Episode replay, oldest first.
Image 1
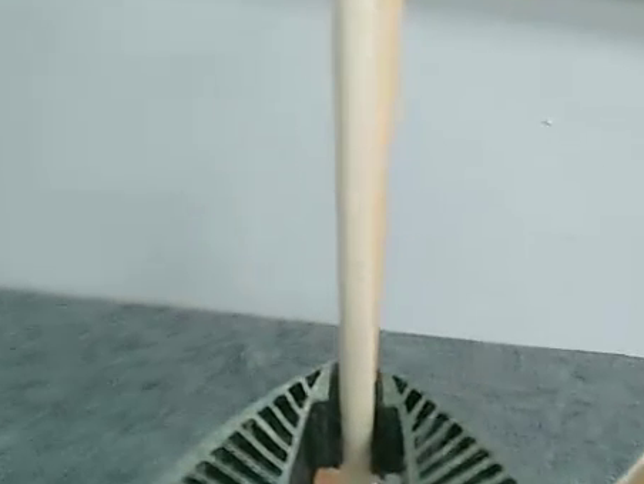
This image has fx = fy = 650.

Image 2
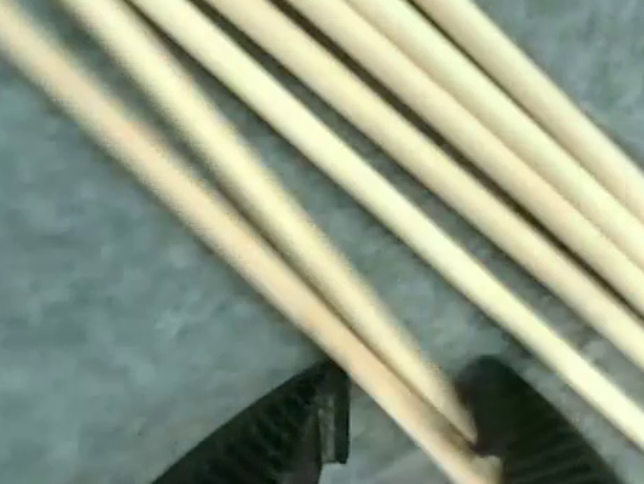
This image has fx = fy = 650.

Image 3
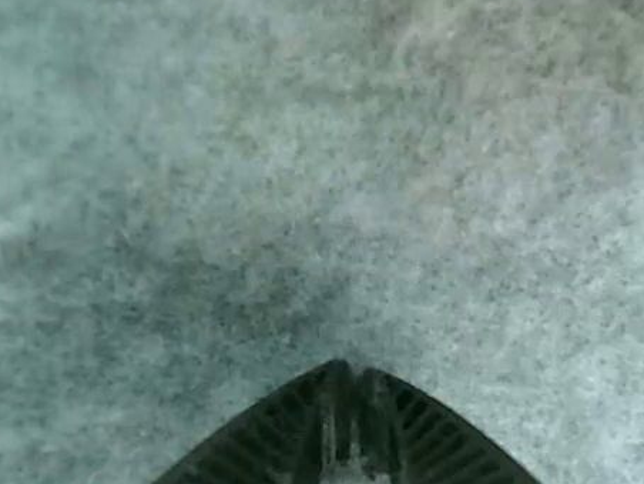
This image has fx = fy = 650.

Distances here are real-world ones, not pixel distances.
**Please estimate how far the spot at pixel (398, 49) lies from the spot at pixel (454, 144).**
2.5 centimeters

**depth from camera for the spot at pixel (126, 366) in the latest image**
15.0 centimeters

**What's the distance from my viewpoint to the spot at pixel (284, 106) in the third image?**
14.8 centimeters

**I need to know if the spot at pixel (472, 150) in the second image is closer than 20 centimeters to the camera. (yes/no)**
yes

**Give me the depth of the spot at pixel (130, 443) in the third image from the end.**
38.0 centimeters

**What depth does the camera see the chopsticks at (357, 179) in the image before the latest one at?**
12.6 centimeters

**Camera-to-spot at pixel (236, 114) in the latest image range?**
14.9 centimeters

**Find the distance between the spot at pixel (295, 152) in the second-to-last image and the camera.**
12.8 centimeters

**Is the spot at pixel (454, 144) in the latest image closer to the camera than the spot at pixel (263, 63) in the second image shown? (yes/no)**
no

